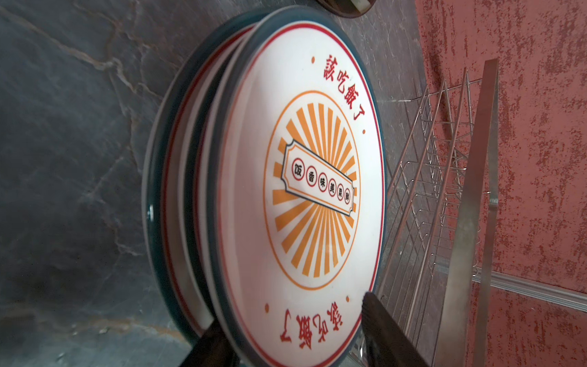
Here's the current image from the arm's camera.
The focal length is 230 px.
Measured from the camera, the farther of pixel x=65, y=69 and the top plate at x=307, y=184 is the top plate at x=307, y=184.
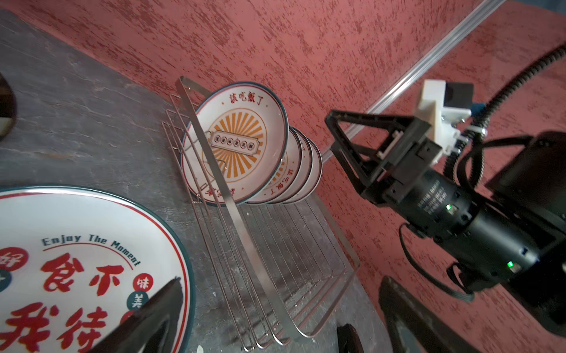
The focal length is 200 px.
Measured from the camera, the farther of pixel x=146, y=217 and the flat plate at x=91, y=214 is pixel x=146, y=217.
